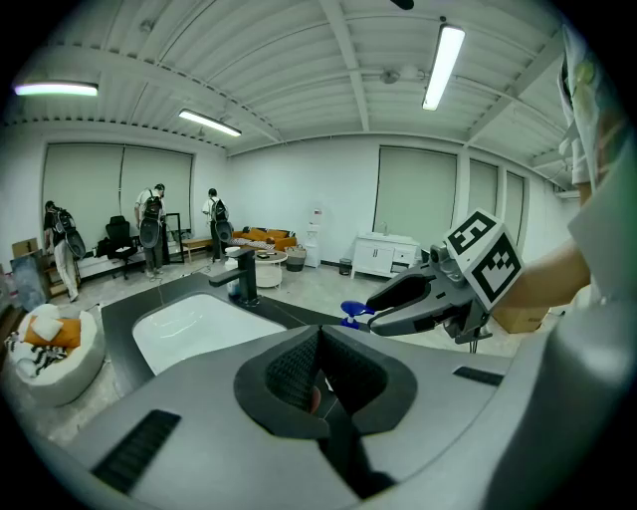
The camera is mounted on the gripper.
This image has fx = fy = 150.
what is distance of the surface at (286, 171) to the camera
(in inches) 131.9 inches
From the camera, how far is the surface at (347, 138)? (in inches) 109.6 inches
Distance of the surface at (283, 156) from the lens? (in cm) 330.3 centimeters
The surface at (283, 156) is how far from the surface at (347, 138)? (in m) 1.606 meters
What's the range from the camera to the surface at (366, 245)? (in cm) 258.7 centimeters
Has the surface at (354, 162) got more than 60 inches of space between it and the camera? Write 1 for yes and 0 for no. 1
